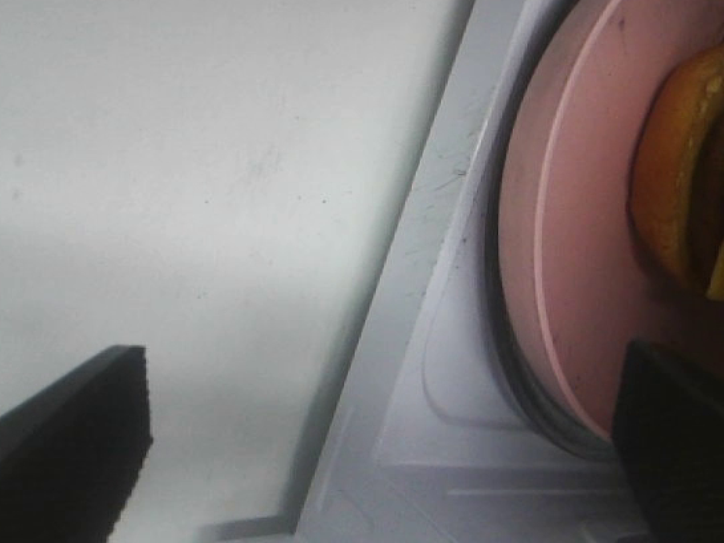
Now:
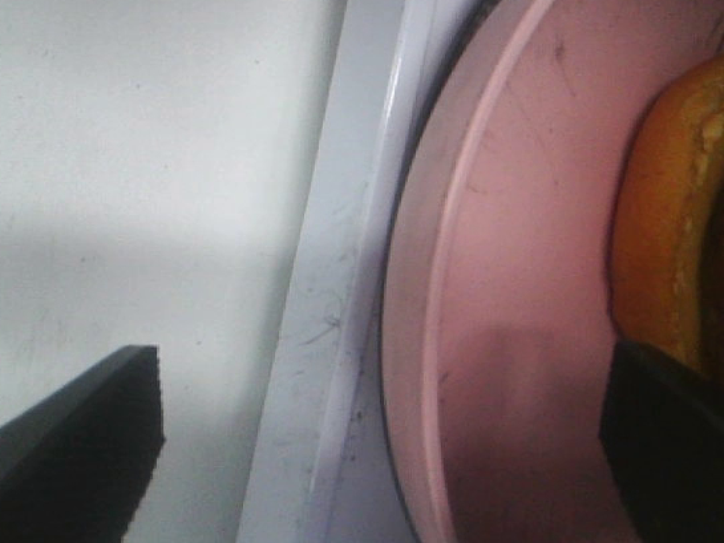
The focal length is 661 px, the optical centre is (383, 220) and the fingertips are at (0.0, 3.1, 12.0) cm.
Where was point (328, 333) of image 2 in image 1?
[456, 180]
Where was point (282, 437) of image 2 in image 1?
[411, 248]
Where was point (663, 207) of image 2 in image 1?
[676, 130]
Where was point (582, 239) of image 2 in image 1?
[617, 152]
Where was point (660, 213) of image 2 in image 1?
[674, 133]
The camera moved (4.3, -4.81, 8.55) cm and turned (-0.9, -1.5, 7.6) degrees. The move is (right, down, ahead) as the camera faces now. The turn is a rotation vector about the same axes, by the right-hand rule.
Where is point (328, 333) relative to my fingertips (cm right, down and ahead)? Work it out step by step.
In image 1: (456, 180)
Lens distortion: small
Corrected for the turn = (456, 180) rotated by (0.9, 1.5, -7.6) degrees = (467, 159)
Shift in y = 159 - 333 = -174 px
Pixels from centre = 159 - 220 = -61 px
Depth = (focal length × move down - pixels from centre × move ahead) / shift = (661 × (-4.81) - (-61) × 8.55) / (-174) = (-3179.41 - (-521.55)) / (-174) = -2657.86 / (-174) = 15.3 cm
Right of the camera = (x - centre x) × depth / focal length = (328 - 383) × 15.3 / 661 = -1.3 cm
Down from the camera = (y - centre y) × depth / focal length = (333 - 220) × 15.3 / 661 = 2.6 cm
Offset = (right, down, depth) - fingertips = (-1.3, 2.6, 15.3) - (0.0, 3.1, 12.0) = (-1.3, -0.5, 3.3) cm
Is that point where the fingertips would close? no
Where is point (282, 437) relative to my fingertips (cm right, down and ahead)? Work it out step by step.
In image 1: (411, 248)
Lens distortion: small
Corrected for the turn = (411, 248) rotated by (0.9, 1.5, -7.6) degrees = (431, 233)
Shift in y = 233 - 437 = -204 px
Pixels from centre = 233 - 220 = 13 px
Depth = (focal length × move down - pixels from centre × move ahead) / shift = (661 × (-4.81) - 13 × 8.55) / (-204) = (-3179.41 - 111.15) / (-204) = -3290.56 / (-204) = 16.1 cm
Right of the camera = (x - centre x) × depth / focal length = (282 - 383) × 16.1 / 661 = -2.5 cm
Down from the camera = (y - centre y) × depth / focal length = (437 - 220) × 16.1 / 661 = 5.3 cm
Offset = (right, down, depth) - fingertips = (-2.5, 5.3, 16.1) - (0.0, 3.1, 12.0) = (-2.5, 2.2, 4.1) cm
Is that point where the fingertips would close? no
